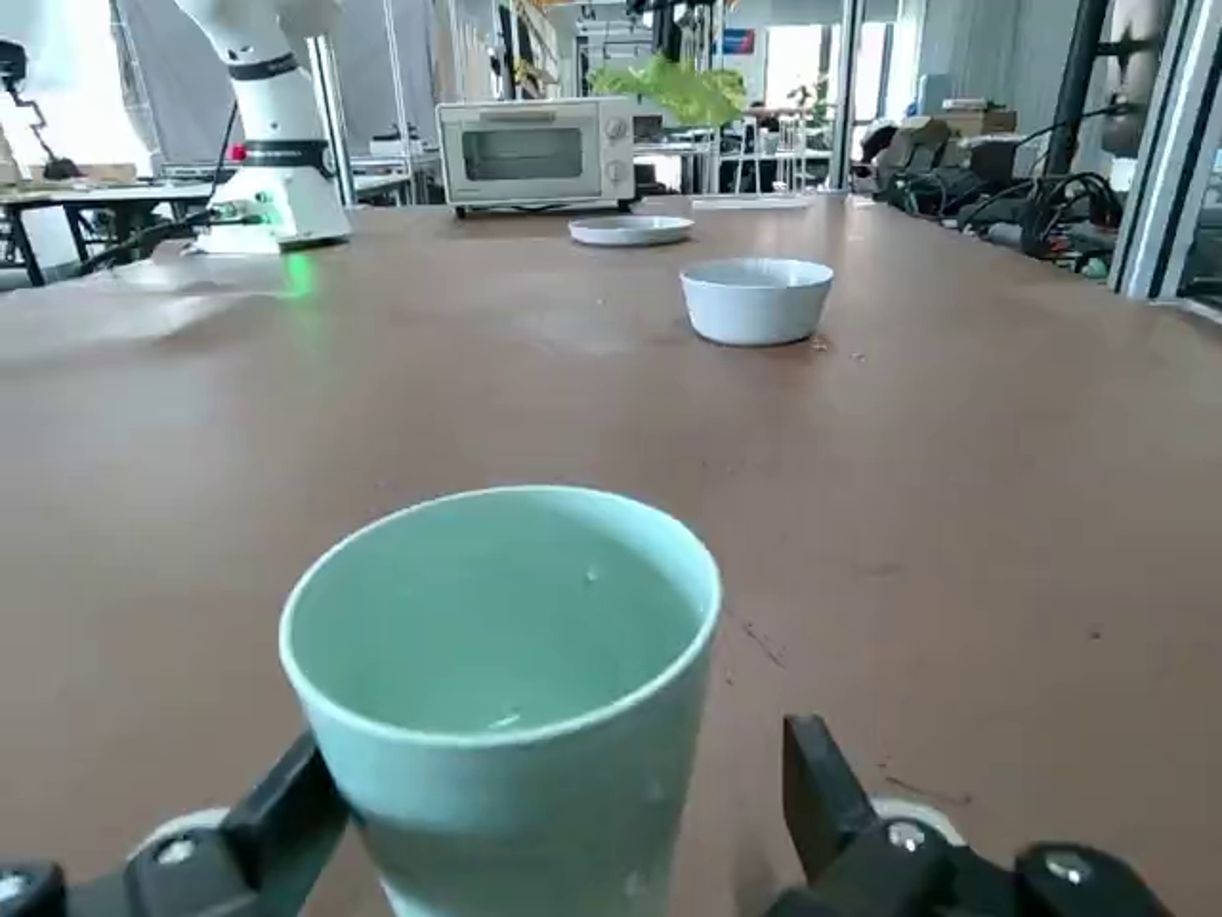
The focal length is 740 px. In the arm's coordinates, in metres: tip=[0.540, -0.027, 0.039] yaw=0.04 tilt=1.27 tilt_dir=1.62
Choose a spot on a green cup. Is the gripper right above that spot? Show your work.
Green cup: at (499, 679)
Spot straight below the gripper: (581, 858)
Gap right in the image: about -0.017 m
Gap up in the image: about 0.010 m
Image right, in the arm's axes = (cos(yaw), sin(yaw)) = (cos(0.04), sin(0.04)) = (0.999, 0.040)
Image up, in the arm's axes = (-sin(yaw), cos(yaw)) = (-0.040, 0.999)
Move = gap right * image right + gap up * image up = -0.017 * (0.999, 0.040) + 0.010 * (-0.040, 0.999) = (-0.017, 0.009) m
Target = tip + move = (0.540, -0.027) + (-0.017, 0.009) = (0.523, -0.018) m
Length of the move = sqrt((-0.017)^2 + 0.009^2) = 0.019 m
Lined up (within 0.02 m)? 0.019 < 0.02, so yes
